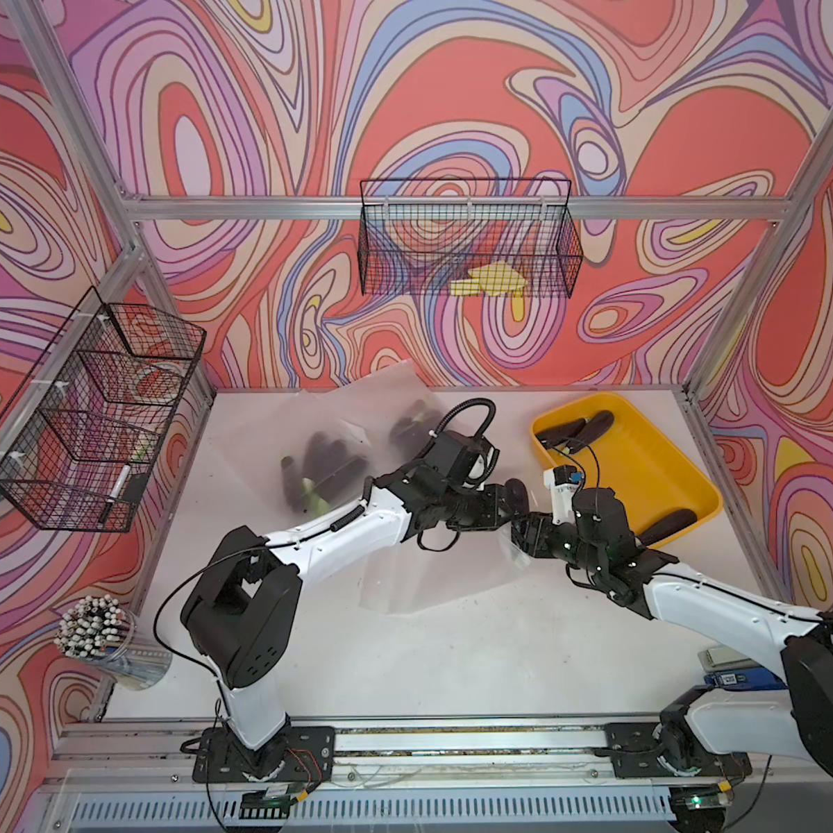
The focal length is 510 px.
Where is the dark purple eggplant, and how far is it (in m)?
(291, 488), 1.019 m
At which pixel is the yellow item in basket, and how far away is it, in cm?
(492, 279), 92.7 cm
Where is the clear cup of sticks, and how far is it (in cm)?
(101, 631), 69.3 cm
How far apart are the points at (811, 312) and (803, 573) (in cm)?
45.7
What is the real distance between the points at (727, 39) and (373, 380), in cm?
86.3
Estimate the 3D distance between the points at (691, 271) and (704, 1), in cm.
44.4
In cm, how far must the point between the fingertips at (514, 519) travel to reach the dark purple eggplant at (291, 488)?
45.3
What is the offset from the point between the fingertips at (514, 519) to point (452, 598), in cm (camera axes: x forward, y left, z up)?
6.2, 9.8, -15.0
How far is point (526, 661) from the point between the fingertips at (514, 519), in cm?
23.6
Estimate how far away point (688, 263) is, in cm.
102.5
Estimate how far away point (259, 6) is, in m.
0.719
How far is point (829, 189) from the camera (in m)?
0.850
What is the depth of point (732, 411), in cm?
111.9
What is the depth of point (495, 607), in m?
0.895
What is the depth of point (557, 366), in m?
1.211
